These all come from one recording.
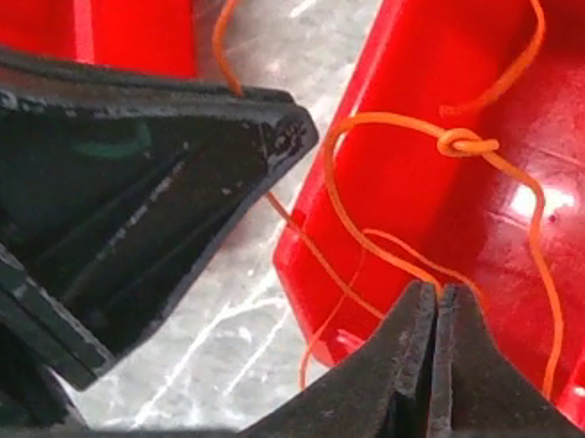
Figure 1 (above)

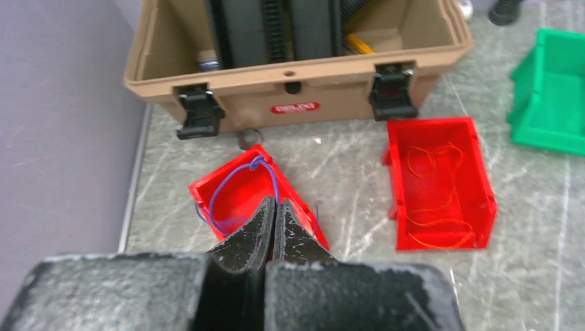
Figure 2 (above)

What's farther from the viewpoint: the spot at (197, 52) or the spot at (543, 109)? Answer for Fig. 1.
spot at (197, 52)
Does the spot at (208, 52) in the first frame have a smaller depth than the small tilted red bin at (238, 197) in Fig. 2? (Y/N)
Y
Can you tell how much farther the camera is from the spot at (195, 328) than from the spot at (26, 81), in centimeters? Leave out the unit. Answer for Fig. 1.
23.7
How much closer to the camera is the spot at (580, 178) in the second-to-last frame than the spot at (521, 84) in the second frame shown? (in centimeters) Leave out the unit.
19.8
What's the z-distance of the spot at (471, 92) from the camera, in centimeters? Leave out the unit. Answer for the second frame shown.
52.2
